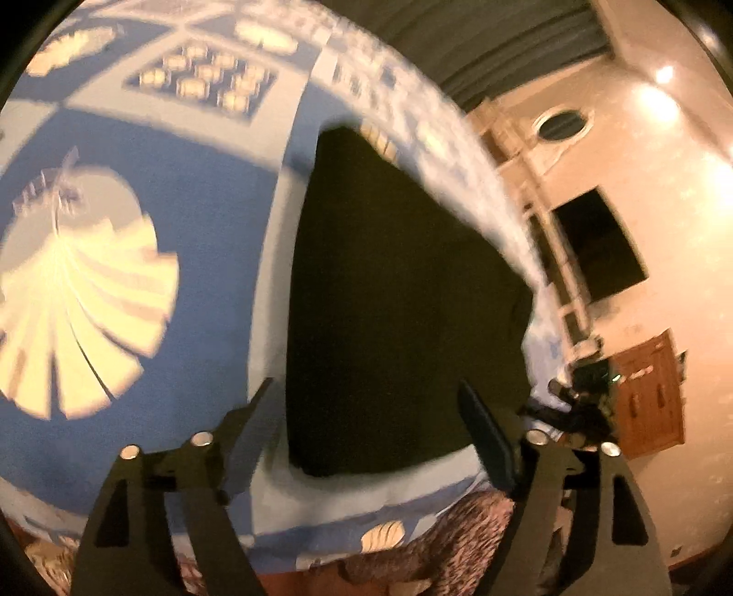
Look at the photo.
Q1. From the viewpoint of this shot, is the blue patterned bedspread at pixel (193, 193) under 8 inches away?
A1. yes

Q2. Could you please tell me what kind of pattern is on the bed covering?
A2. It has blue and pale blocks decorated with cream leaf or shell-like shapes.

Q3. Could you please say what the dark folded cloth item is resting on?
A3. The dark folded cloth item is lying on the patterned bedspread.

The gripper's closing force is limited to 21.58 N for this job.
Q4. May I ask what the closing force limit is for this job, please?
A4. 21.58 N

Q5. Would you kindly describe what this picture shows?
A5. A two-fingered gripper is held over a patterned bed with a dark folded cloth item on it, in a warmly lit room with furniture along the far wall.

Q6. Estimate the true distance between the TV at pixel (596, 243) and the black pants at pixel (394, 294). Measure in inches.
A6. around 84 inches

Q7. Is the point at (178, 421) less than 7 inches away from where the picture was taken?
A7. yes

